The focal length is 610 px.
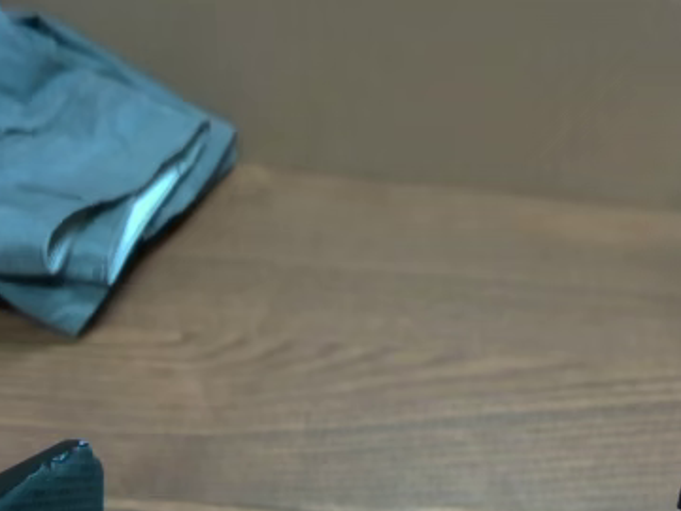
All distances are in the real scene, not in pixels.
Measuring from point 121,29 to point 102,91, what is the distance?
78 mm

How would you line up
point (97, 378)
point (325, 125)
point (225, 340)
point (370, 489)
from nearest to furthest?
1. point (370, 489)
2. point (97, 378)
3. point (225, 340)
4. point (325, 125)

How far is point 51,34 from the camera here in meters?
0.52

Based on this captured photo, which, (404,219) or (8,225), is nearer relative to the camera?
(8,225)

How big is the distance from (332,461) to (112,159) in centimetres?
25.9

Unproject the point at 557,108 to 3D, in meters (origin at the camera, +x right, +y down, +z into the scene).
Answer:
(0.206, -0.139, 0.564)

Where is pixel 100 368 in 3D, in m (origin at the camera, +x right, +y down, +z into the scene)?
(-0.139, 0.066, 0.371)

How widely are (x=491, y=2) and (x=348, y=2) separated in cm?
12.2

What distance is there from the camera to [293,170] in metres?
0.61

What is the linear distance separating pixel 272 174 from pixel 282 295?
0.626 feet

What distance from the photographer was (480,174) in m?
0.61

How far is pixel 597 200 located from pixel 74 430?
0.52m

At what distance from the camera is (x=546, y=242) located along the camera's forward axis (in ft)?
1.77

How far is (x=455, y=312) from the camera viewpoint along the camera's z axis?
443 mm

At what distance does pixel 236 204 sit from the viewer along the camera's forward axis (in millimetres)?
544

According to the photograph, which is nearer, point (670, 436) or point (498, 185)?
point (670, 436)

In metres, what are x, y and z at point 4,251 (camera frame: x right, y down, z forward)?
(-0.173, -0.002, 0.333)

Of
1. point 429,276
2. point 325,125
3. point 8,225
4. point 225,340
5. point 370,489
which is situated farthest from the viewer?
point 325,125

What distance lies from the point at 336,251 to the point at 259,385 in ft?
0.51

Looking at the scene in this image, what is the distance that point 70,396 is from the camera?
0.35 m

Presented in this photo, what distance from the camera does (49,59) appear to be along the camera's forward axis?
1.660ft

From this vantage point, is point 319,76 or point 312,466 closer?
point 312,466

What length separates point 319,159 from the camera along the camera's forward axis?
1.985 feet
